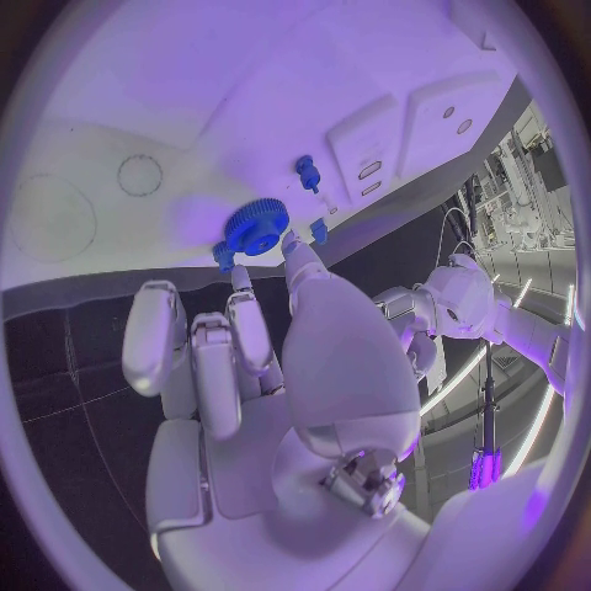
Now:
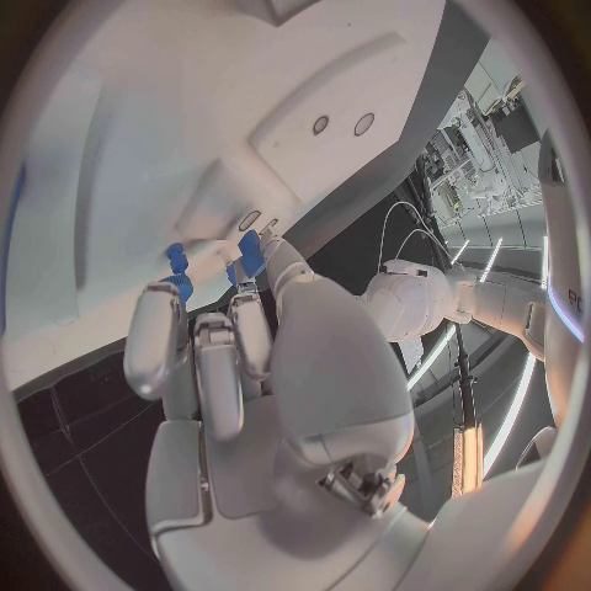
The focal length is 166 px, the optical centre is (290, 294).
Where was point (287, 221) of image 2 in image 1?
[379, 193]
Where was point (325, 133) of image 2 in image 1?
[446, 121]
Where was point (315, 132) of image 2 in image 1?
[443, 116]
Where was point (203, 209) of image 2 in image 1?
[362, 130]
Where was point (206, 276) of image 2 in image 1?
[294, 223]
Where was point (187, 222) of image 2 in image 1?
[345, 133]
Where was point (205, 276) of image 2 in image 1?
[294, 223]
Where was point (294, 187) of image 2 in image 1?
[408, 158]
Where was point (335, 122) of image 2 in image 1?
[454, 115]
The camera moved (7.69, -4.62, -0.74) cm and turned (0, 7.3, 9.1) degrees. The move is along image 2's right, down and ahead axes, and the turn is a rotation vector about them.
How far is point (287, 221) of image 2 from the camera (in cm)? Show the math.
Match in image 1: (379, 193)
Lens distortion: too large to triangulate
Depth by eye ≈ 20.4 cm
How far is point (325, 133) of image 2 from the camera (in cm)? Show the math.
Match in image 1: (446, 121)
Lens distortion: too large to triangulate
Depth by eye ≈ 9.5 cm
